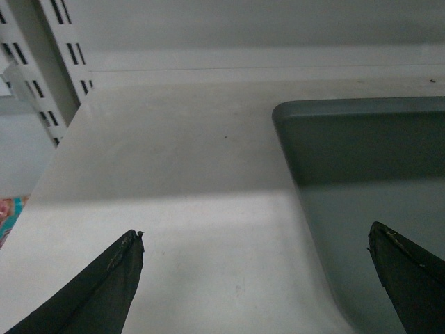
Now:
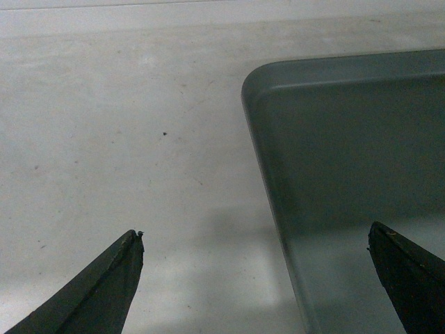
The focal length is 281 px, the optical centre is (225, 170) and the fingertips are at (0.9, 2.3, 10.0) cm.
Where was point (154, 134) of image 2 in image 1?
[219, 137]
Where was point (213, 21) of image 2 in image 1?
[252, 80]
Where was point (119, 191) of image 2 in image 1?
[202, 162]
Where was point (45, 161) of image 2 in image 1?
[159, 146]
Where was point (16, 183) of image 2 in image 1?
[144, 155]
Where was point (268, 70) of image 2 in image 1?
[288, 105]
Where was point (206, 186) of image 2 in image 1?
[251, 163]
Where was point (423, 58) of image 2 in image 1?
[389, 102]
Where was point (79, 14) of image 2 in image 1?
[169, 74]
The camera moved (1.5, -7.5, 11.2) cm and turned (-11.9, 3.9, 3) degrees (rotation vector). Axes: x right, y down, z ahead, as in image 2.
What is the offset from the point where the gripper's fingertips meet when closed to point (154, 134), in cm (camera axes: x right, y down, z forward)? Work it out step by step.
In image 1: (219, 137)
Lens distortion: small
With the camera's turn undone = (219, 137) rotated by (11.9, -3.9, -3) degrees = (196, 76)
Shift in y = 76 - 134 = -58 px
Pixels from centre = 76 - 170 = -94 px
Depth = (focal length * move down - pixels from centre * move ahead) / shift = (281 * (-7.5) - (-94) * 11.2) / (-58) = (-2107.5 - (-1052.8)) / (-58) = -1054.7 / (-58) = 18.2 cm
Right of the camera = (x - centre x) * depth / focal length = (154 - 225) * 18.2 / 281 = -4.6 cm
Down from the camera = (y - centre y) * depth / focal length = (134 - 170) * 18.2 / 281 = -2.3 cm
From the fingertips = (right, down, depth) - fingertips = (-4.6, -2.3, 18.2) - (0.9, 2.3, 10.0) = (-5.5, -4.6, 8.2) cm
Between the fingers? no
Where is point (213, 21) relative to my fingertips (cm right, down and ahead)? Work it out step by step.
In image 1: (252, 80)
Lens distortion: small
With the camera's turn undone = (252, 80) rotated by (11.9, -3.9, -3) degrees = (228, 10)
Shift in x = 228 - 213 = 15 px
Pixels from centre = 228 - 225 = 3 px
Depth = (focal length * move right - pixels from centre * move ahead) / shift = (281 * 1.5 - 3 * 11.2) / 15 = (421.5 - 33.6) / 15 = 387.9 / 15 = 25.9 cm
Right of the camera: about -1.1 cm
Down from the camera: about -13.9 cm
From the fingertips = (right, down, depth) - fingertips = (-1.1, -13.9, 25.9) - (0.9, 2.3, 10.0) = (-2.0, -16.2, 15.9) cm
Between the fingers? no
